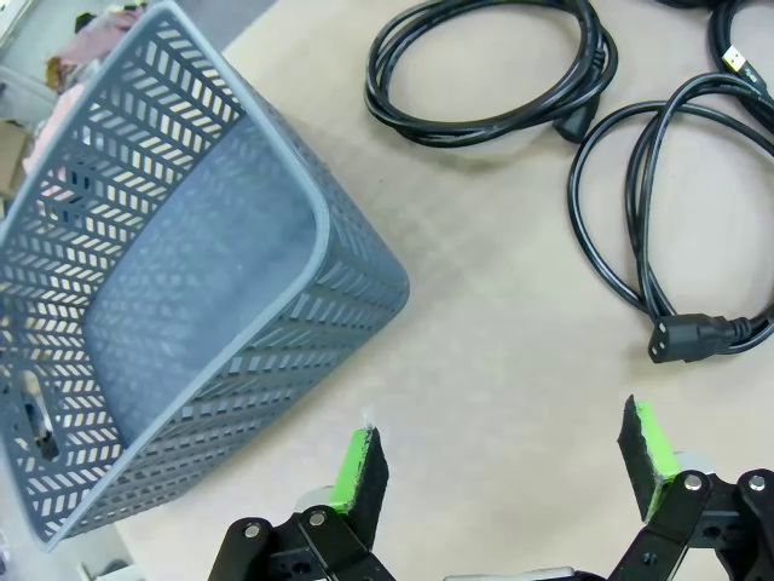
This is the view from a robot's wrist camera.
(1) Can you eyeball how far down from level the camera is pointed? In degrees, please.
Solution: 70°
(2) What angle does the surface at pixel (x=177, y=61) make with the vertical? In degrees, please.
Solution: 5°
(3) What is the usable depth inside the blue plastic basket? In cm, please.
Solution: 12.4 centimeters
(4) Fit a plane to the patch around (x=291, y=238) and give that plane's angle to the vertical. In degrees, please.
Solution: 89°
